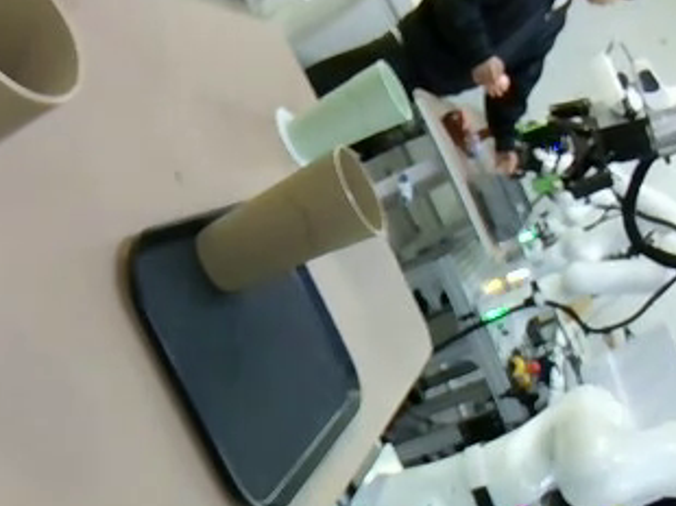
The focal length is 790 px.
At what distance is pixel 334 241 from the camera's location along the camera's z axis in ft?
2.245

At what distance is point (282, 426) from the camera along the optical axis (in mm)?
725

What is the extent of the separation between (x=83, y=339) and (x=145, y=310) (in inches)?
2.74

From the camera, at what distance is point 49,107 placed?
33.2 cm

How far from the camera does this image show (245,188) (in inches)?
35.09

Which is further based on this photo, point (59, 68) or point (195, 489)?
point (195, 489)

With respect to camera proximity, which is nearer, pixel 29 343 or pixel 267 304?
pixel 29 343

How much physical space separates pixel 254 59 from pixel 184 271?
0.516 m

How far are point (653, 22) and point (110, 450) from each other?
5.593m

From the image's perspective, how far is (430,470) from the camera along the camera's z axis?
115.4cm

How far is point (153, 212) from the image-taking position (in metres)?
0.689

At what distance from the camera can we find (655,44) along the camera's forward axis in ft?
17.234

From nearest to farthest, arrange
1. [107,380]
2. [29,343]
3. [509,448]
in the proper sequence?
[29,343], [107,380], [509,448]

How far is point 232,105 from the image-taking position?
3.152ft

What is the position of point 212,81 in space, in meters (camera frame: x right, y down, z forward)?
(-0.149, -0.209, 0.941)

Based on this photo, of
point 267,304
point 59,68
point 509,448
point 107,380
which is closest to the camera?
point 59,68

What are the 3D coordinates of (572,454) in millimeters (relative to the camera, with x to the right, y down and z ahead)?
(324, 270, 1035)

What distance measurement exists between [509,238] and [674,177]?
3.310 metres

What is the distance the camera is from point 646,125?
943mm

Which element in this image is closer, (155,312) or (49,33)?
(49,33)

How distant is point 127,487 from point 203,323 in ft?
0.674

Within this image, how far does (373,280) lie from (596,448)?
0.397 metres

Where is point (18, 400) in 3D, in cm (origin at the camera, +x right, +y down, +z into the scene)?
(-19.3, 8.5, 44.9)
